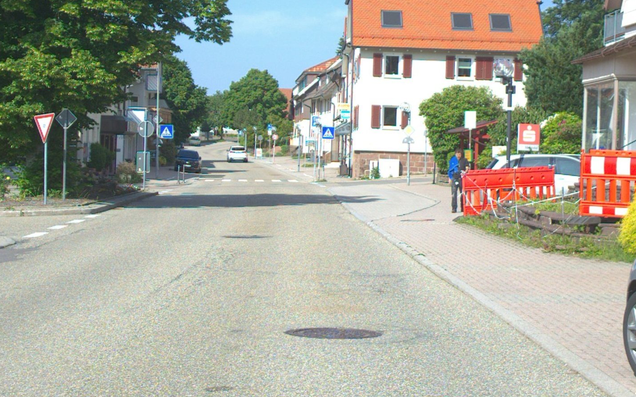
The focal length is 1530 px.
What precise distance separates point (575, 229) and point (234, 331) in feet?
41.1

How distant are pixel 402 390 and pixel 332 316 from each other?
14.3 ft

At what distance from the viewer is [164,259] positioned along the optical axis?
22.1 metres

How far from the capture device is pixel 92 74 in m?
39.9

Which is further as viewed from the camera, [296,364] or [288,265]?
[288,265]

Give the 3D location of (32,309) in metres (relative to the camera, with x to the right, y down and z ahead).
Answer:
(-2.76, 1.07, 14.86)

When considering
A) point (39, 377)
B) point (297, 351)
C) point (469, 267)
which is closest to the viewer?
point (39, 377)

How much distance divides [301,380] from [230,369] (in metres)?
0.67

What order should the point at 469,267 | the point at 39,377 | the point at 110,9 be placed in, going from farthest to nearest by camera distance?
the point at 110,9
the point at 469,267
the point at 39,377

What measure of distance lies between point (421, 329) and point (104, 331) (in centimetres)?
275

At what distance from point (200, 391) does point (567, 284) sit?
29.3 ft

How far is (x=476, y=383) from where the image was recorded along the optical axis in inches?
405

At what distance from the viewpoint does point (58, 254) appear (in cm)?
2292

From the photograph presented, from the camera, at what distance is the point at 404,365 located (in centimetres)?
1117

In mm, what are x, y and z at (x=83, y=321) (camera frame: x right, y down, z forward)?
(-2121, 1108, 13854)

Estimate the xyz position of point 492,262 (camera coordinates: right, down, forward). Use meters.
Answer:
(2.41, 0.88, 21.22)

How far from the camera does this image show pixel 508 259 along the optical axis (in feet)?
72.9

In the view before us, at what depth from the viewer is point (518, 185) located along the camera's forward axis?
33.4m

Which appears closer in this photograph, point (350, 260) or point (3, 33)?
point (350, 260)

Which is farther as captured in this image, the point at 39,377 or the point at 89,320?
the point at 89,320

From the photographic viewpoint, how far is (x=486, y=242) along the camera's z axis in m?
25.6

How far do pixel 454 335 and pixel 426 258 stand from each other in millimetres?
9518

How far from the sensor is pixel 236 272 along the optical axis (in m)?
19.7
